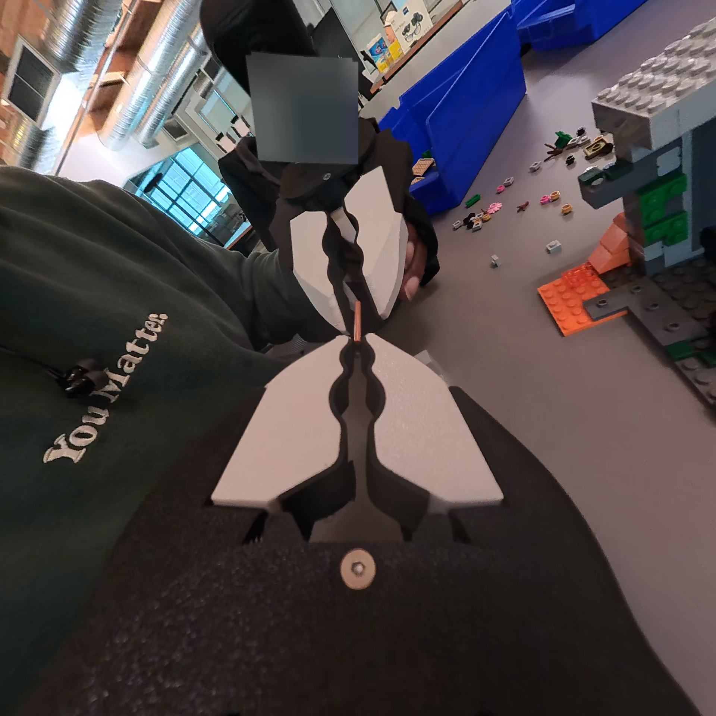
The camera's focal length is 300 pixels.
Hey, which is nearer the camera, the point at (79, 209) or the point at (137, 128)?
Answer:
the point at (79, 209)
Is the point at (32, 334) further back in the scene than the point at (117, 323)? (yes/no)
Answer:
no
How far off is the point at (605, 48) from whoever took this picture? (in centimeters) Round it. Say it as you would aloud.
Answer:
thirty-eight centimetres
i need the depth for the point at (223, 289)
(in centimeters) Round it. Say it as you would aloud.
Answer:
thirty-seven centimetres
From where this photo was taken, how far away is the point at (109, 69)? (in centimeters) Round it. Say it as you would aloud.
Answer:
three hundred eighty-five centimetres
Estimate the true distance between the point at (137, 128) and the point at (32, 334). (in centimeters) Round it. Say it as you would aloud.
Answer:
six hundred forty-eight centimetres
